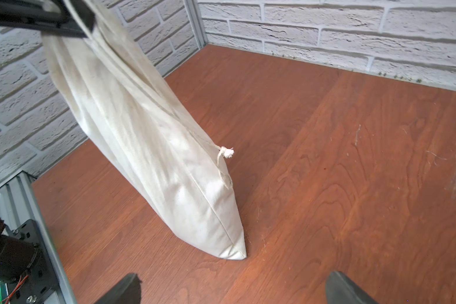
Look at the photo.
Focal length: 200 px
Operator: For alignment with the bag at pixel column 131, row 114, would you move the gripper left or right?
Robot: I'm going with left.
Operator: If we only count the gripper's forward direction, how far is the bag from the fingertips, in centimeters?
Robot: Something like 10.3 cm.
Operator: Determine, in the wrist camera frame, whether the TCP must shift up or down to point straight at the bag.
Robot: Up, toward the bag.
